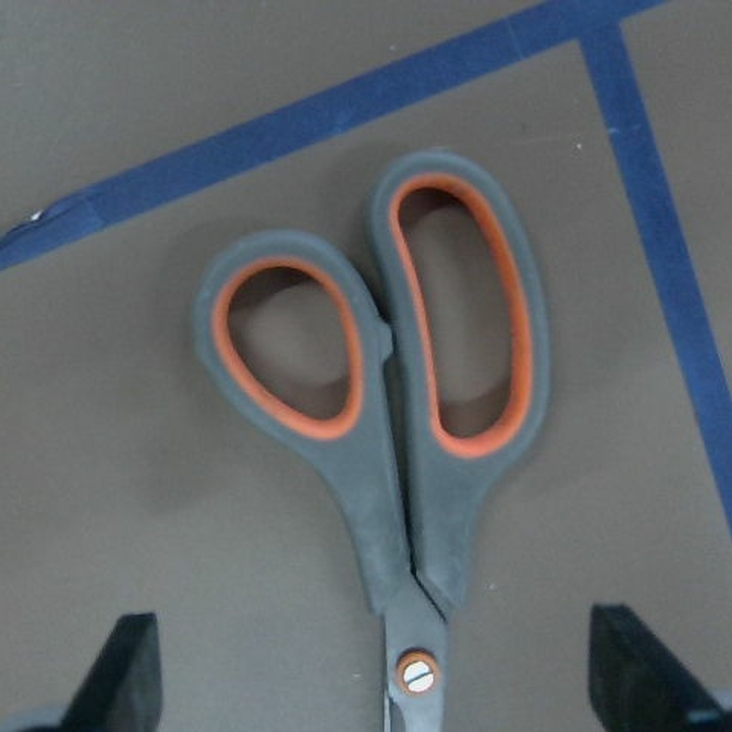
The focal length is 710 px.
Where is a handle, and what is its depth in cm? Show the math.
Position in the image: (455, 471)
Endpoints: (404, 385), (548, 366)
Size in the image = sqrt((548 - 404)^2 + (385 - 366)^2) = 145 px
Physical size: about 3.4 cm
Distance from the camera = focal length * physical size / size in the image = 710 * 3.4 / 145 = 16.6 cm
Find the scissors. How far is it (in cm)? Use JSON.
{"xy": [414, 540], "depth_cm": 16.6}
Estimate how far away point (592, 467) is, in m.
0.174
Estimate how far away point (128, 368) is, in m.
0.166
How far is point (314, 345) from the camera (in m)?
0.167
